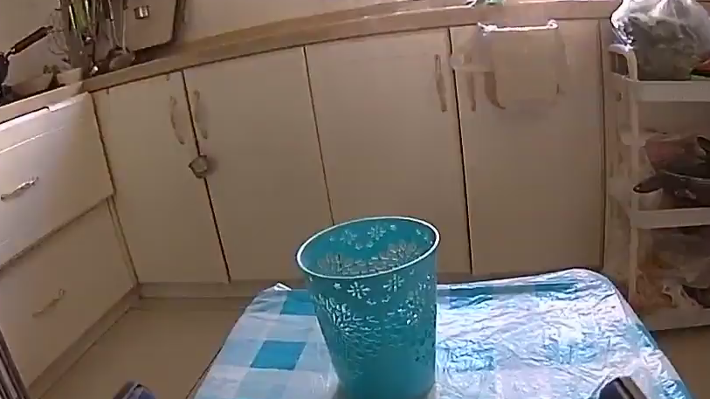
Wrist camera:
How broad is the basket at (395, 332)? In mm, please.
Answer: 112 mm
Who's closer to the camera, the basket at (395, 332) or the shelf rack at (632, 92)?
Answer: The basket
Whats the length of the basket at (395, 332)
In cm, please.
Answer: 19.4 cm
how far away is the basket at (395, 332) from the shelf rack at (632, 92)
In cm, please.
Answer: 80.9 cm
